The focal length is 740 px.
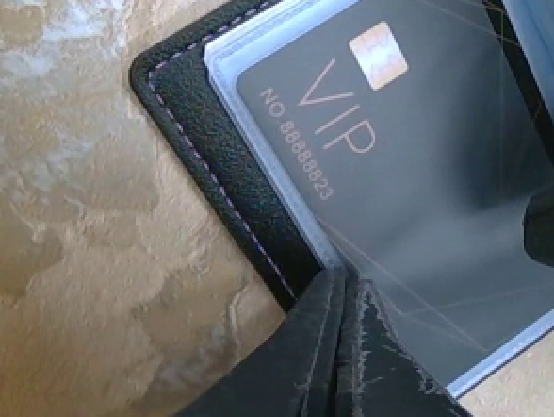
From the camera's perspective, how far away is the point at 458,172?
151mm

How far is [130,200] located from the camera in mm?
141

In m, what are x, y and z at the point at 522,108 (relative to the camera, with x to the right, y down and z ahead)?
(0.052, -0.021, 0.150)

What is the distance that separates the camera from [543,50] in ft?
0.49

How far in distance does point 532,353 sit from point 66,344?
0.11 meters

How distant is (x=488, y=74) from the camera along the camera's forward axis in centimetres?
14.6

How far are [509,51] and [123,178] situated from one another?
0.08 m

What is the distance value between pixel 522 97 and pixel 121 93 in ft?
0.26

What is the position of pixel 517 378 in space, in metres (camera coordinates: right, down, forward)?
(0.060, 0.042, 0.178)

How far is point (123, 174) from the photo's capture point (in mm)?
140

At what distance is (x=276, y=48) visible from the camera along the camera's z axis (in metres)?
0.14

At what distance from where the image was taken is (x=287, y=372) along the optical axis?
0.313ft

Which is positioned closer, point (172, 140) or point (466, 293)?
point (172, 140)

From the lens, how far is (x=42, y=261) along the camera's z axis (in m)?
0.14

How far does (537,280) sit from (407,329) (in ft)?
0.11

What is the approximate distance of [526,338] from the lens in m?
0.17

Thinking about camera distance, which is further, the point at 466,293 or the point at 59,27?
the point at 466,293

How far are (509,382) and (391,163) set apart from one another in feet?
0.23

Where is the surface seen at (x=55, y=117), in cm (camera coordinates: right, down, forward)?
(-3.8, -1.6, 13.4)
